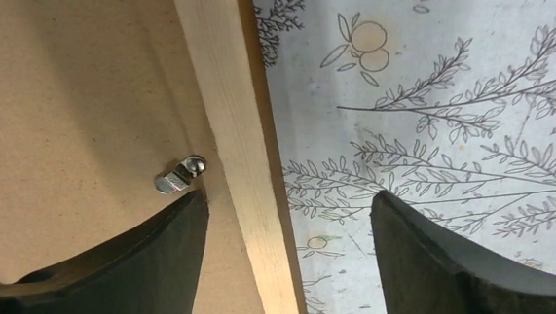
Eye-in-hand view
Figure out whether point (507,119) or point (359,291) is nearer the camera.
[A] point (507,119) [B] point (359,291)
A
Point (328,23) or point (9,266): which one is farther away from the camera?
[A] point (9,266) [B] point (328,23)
A
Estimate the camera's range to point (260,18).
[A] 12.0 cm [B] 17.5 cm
A
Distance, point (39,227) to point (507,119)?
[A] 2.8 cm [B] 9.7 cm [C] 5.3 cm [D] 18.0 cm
D
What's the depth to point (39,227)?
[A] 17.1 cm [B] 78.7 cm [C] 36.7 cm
A
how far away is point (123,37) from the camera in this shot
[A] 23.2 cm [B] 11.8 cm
B
